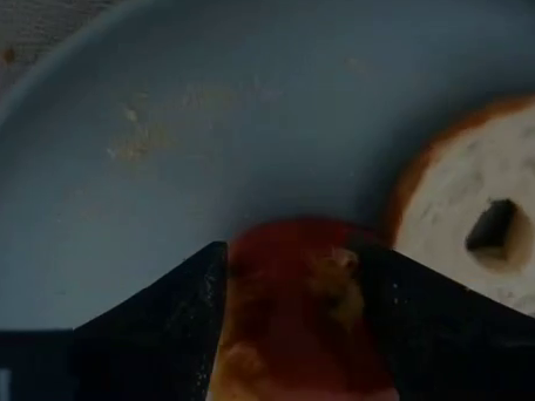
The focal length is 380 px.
the apple at 289,290 left-right offset from the fingertips	left 3 mm
fingers-to-apple at 289,290 vertical offset, gripper frame	down 6 mm
